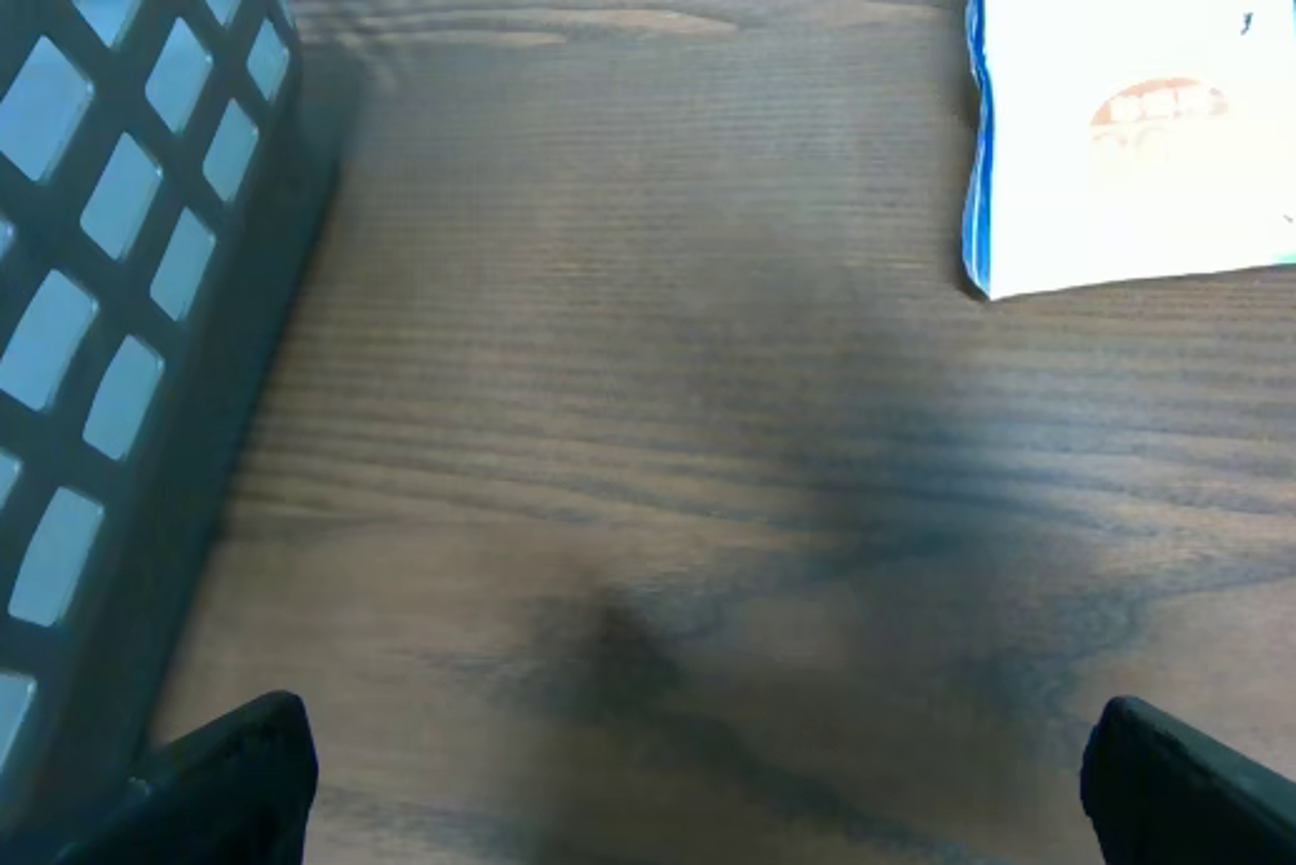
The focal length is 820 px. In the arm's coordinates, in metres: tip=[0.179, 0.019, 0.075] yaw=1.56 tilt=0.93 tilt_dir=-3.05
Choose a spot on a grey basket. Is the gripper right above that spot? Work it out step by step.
Grey basket: pixel (94, 136)
Where the gripper would land: (740, 795)
Offset right in the picture ≈ -0.117 m
Offset up in the picture ≈ 0.113 m
Picture right, in the arm's axes = (cos(yaw), sin(yaw)) = (cos(1.56), sin(1.56)) = (0.011, 1.000)
Picture up, in the arm's axes = (-sin(yaw), cos(yaw)) = (-1.000, 0.011)
Move = offset right * picture right + offset up * picture up = -0.117 * (0.011, 1.000) + 0.113 * (-1.000, 0.011) = (-0.114, -0.116) m
New position = tip + move = (0.179, 0.019) + (-0.114, -0.116) = (0.065, -0.097) m
Length of the move = sqrt((-0.114)^2 + (-0.116)^2) = 0.163 m
Lined up (within 0.02 m)? 0.163 >= 0.02, so no
